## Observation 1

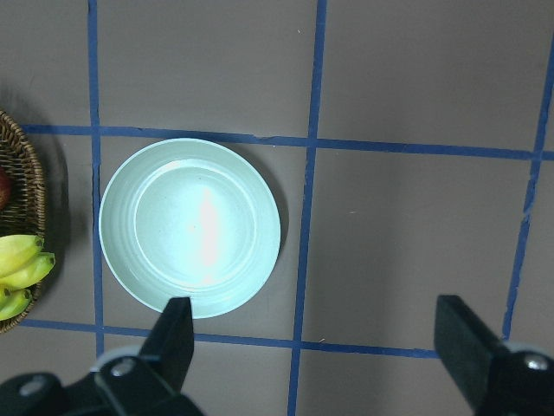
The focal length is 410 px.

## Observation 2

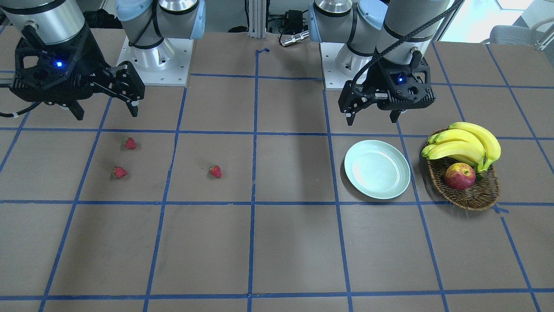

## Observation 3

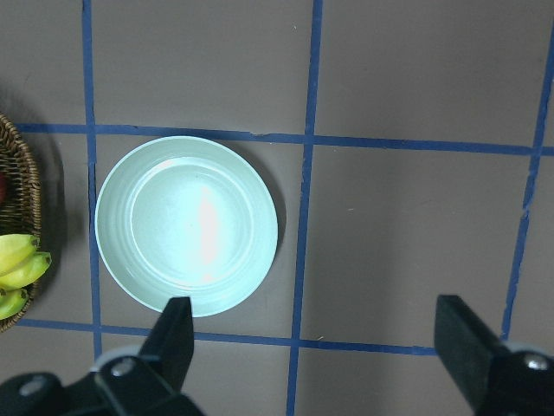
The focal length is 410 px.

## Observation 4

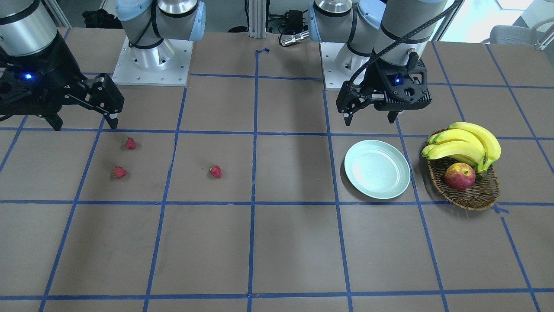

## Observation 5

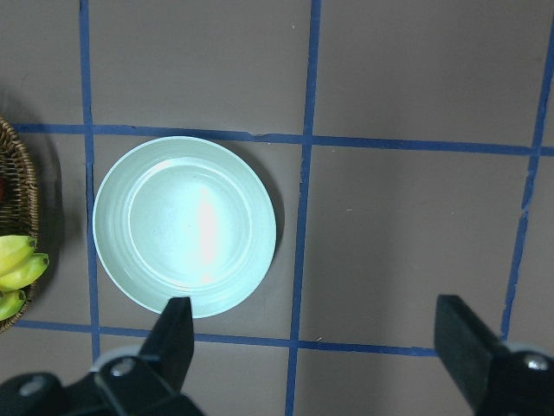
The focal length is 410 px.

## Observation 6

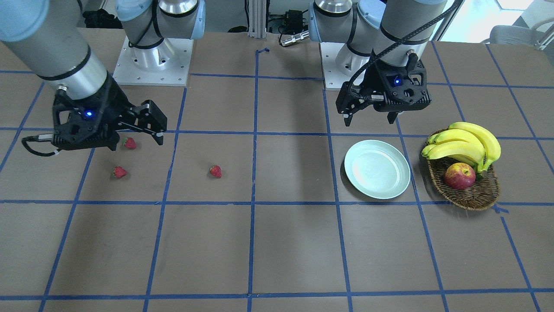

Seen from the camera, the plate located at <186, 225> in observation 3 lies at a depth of 45 cm.
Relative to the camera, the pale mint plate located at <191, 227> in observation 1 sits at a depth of 45 cm.
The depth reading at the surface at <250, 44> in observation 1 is 42 cm.
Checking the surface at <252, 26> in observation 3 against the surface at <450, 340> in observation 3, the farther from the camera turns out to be the surface at <252, 26> in observation 3.
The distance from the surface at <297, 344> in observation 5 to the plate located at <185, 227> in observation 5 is 19 cm.
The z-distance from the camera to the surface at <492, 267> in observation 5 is 45 cm.
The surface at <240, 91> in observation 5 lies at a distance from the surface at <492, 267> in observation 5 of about 33 cm.
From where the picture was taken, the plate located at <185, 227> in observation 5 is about 45 cm away.
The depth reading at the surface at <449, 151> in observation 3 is 43 cm.
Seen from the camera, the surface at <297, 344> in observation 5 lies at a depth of 48 cm.
